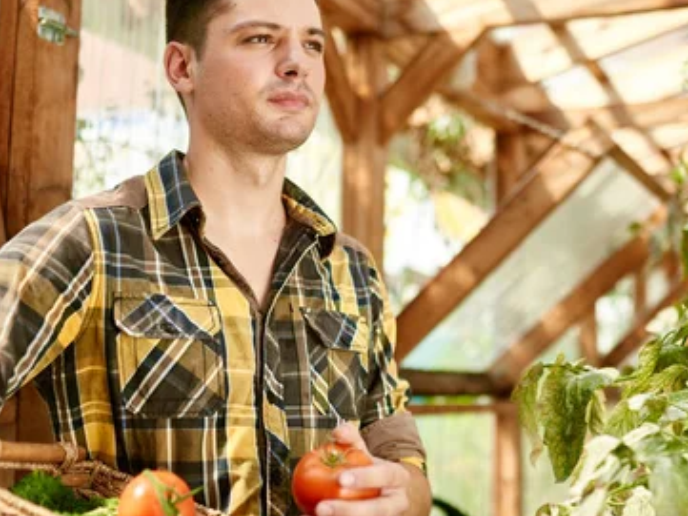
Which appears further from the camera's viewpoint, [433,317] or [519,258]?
[519,258]

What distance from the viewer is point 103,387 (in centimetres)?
144

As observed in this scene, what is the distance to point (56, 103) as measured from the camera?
213cm

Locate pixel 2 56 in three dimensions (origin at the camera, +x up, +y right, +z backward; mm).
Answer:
(388, -653, -2070)

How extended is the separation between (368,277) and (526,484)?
463 cm

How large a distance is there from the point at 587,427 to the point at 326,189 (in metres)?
2.02

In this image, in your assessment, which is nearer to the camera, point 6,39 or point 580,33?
point 6,39

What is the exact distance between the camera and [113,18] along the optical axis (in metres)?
2.56

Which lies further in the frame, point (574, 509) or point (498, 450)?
point (498, 450)

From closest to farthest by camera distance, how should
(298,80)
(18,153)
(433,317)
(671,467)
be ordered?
(671,467), (298,80), (18,153), (433,317)

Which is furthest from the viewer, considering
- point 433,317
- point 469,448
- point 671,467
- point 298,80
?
point 469,448

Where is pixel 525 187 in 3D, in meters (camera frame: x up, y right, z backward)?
(0.28, 0.71, -4.16)

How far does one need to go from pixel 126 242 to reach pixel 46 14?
84 centimetres

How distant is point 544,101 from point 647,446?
3.99m

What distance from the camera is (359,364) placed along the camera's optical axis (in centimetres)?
164

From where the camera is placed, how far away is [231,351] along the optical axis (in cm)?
147

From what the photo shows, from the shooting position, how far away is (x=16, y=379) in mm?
1270

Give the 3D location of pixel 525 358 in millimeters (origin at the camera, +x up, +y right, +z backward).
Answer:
(-528, 946, -5539)

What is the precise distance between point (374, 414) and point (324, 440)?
159mm

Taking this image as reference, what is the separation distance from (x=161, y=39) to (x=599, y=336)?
4980 millimetres

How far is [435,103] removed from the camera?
4765 millimetres

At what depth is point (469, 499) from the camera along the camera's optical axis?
5630 millimetres

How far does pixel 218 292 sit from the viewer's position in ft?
4.91
